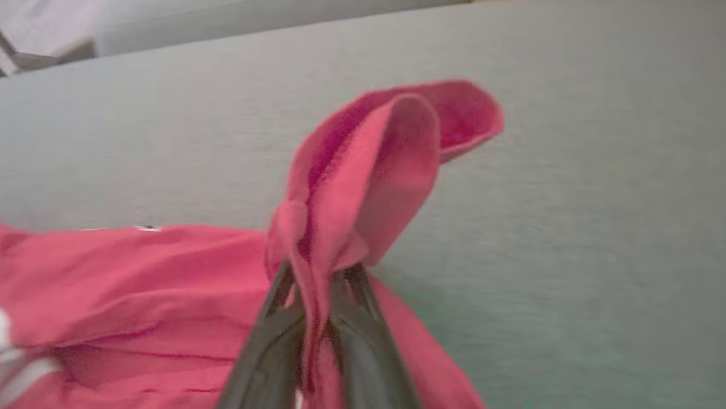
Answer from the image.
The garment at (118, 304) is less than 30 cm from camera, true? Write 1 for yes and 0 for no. 1
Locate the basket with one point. Basket not found.
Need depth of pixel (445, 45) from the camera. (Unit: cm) Approximately 34.0 cm.
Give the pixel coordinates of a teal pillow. Not visible.
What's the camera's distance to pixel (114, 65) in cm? Approximately 40.3 cm.
